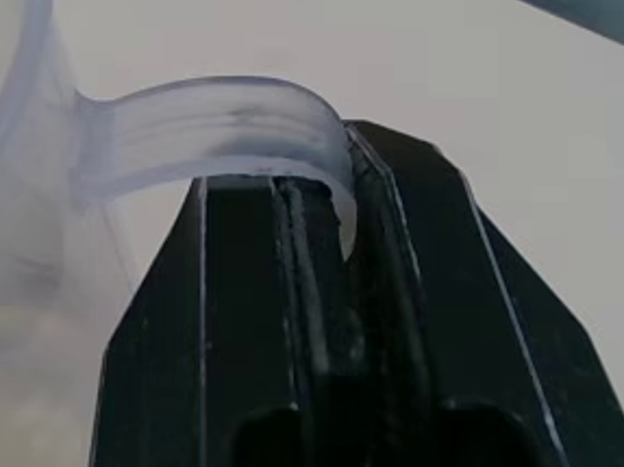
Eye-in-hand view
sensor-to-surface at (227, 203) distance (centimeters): 6.9
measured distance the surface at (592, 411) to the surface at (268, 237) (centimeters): 2.5
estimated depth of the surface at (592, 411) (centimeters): 5.8
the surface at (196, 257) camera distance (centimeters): 6.4
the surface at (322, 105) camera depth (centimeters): 8.0
